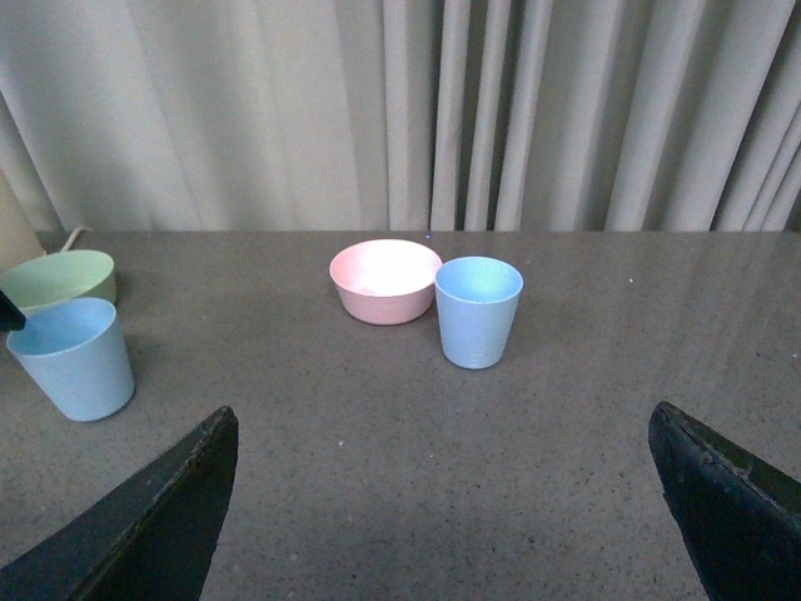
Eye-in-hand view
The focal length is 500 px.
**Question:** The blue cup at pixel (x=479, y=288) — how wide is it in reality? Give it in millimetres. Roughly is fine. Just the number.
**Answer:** 66

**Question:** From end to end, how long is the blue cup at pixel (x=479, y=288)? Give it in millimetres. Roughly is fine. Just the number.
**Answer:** 104

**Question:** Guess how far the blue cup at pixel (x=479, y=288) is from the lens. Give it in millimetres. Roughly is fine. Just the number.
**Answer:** 477

